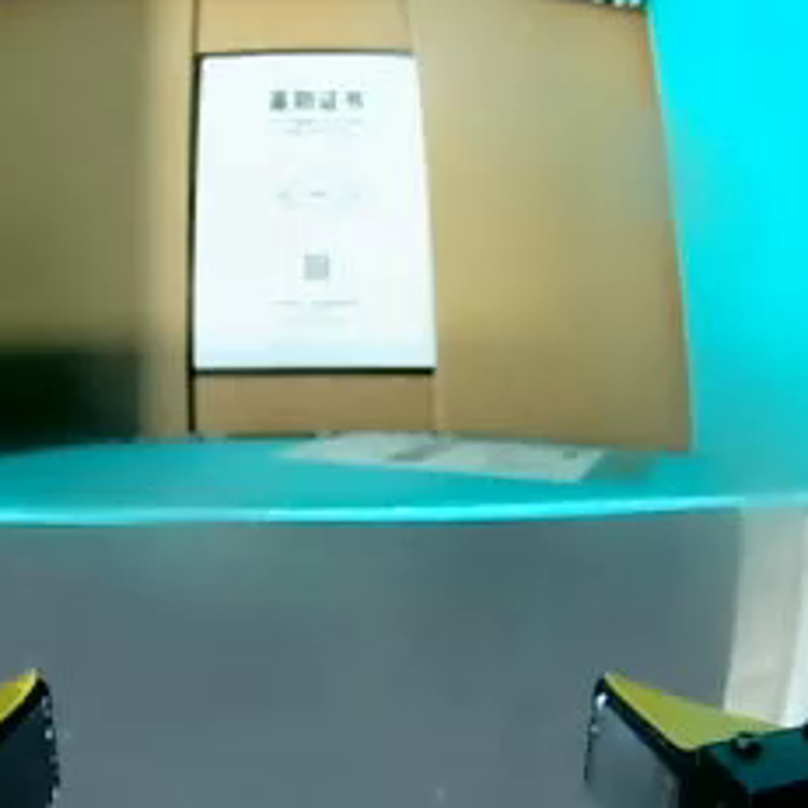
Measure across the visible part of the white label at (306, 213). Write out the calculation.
Physical span ≈ 11.4 cm
Edge pixels: (194, 213), (428, 213)
Span in pixels = 428 - 194 = 234 px
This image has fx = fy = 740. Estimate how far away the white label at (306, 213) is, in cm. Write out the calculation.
Depth = focal length × physical span / span in pixels = 740 × 11.4 / 234 = 36.1 cm
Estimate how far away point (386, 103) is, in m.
0.35
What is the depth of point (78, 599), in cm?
34.9
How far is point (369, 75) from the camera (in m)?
0.34
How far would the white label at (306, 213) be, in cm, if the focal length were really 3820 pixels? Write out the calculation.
Depth = focal length × physical span / span in pixels = 3820 × 11.4 / 234 = 186.1 cm
